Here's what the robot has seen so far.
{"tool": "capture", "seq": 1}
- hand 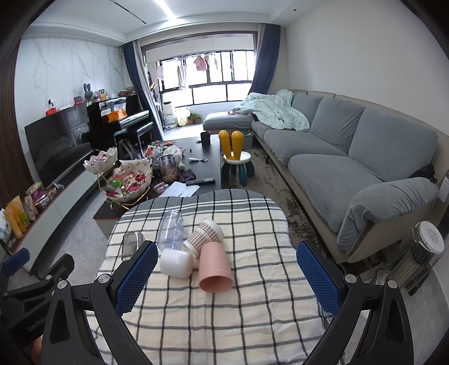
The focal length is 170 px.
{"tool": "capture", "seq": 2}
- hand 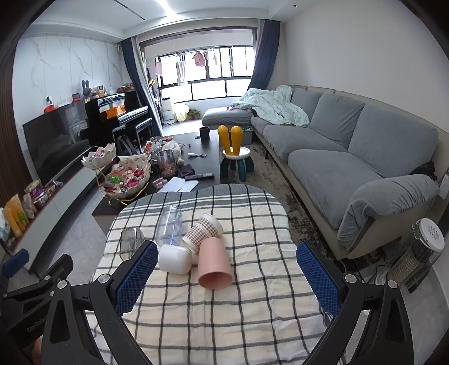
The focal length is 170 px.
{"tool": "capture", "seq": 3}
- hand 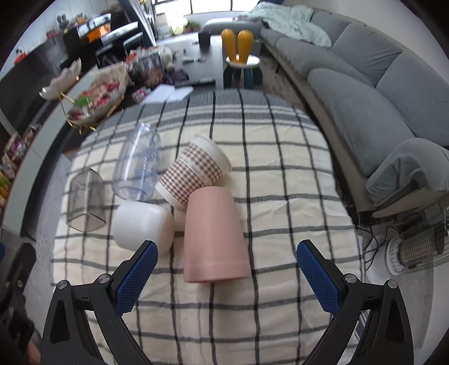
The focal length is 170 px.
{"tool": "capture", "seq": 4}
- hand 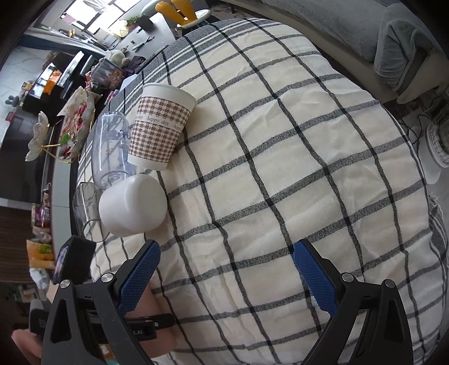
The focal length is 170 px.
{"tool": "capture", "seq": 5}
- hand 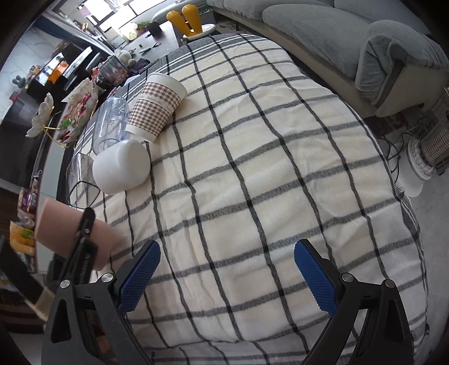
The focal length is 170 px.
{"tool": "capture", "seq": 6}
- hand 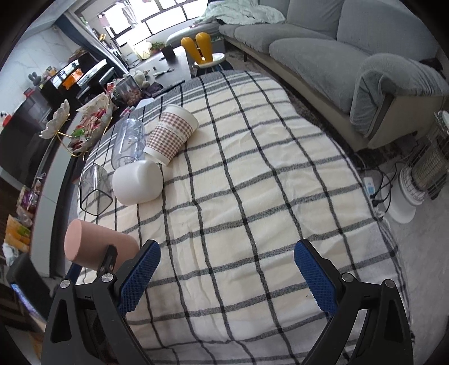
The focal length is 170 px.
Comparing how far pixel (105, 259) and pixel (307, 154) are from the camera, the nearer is pixel (105, 259).
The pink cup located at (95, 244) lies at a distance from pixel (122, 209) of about 5.0 inches.
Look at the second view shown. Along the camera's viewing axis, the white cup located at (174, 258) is 13.5 inches out.
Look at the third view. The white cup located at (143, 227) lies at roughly 6.9 inches from the camera.
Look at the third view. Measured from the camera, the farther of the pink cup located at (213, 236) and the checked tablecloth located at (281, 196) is the checked tablecloth.
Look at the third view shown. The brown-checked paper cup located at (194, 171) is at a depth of 8.2 inches.
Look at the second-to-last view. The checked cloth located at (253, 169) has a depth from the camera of 7.2 inches.
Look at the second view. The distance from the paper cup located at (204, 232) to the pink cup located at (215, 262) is 4.1 inches.
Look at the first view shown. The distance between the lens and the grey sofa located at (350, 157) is 44.5 inches.
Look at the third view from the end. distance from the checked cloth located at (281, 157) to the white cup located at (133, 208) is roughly 5.9 inches
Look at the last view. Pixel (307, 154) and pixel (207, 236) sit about 7.2 inches from each other.
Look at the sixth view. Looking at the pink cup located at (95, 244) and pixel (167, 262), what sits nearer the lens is the pink cup located at (95, 244).
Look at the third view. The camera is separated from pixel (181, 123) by 12.7 inches.
